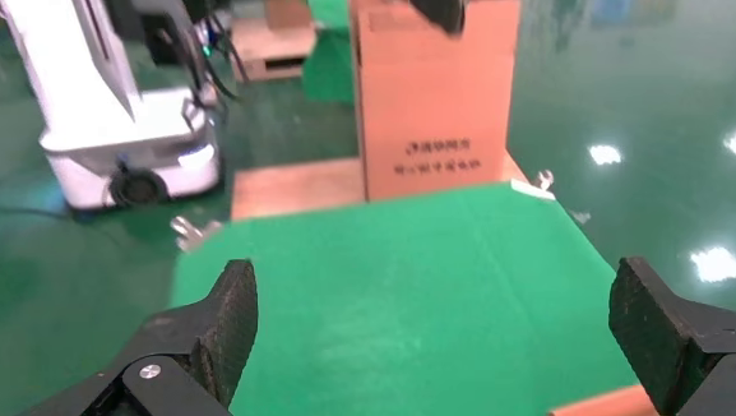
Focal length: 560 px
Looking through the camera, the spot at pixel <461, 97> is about 1.54 metres away.
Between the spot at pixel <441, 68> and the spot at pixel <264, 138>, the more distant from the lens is the spot at pixel <264, 138>.
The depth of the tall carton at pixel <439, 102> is 1.55 metres.
